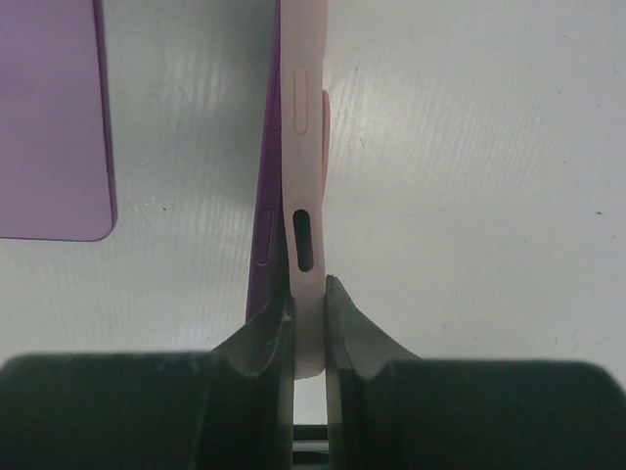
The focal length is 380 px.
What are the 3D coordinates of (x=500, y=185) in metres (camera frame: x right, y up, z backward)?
(0.108, 0.032, -0.220)

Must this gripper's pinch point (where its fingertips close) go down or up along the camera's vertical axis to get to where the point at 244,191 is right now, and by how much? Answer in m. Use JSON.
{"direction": "up", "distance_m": 0.043}

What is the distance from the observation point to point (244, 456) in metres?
0.05

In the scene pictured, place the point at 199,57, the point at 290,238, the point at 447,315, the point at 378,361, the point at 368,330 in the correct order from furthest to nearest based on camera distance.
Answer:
the point at 447,315 → the point at 199,57 → the point at 290,238 → the point at 368,330 → the point at 378,361

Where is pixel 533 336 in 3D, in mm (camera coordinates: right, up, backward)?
(159, -69, -274)

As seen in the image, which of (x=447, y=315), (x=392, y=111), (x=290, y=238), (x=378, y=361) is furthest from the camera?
(x=447, y=315)

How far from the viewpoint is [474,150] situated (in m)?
0.21

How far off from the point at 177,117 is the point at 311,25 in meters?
0.10

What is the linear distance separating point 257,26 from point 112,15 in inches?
2.37

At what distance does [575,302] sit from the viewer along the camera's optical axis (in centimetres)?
26.7

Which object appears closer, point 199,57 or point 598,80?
point 199,57

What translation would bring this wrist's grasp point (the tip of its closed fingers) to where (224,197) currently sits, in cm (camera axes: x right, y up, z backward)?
(-4.5, 4.0, -4.8)

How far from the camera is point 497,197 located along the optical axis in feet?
0.73

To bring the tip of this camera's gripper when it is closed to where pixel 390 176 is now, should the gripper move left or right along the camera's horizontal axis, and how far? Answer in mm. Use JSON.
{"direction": "right", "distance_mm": 43}

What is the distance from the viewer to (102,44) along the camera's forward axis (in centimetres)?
16.1

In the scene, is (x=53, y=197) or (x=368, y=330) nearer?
(x=368, y=330)

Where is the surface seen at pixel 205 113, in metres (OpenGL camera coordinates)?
(-0.051, 0.060, -0.180)

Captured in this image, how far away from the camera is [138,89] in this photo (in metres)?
0.17

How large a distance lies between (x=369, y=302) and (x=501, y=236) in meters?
0.09

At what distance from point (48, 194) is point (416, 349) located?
9.21 inches

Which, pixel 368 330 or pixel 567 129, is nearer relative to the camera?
pixel 368 330

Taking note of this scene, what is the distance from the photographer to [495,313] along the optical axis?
260 mm

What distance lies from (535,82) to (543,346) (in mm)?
188

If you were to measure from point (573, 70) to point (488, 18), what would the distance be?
58 millimetres

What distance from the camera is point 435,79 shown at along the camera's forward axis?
0.19 m

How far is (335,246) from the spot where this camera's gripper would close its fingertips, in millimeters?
73

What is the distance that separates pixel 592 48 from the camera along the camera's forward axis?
197 mm
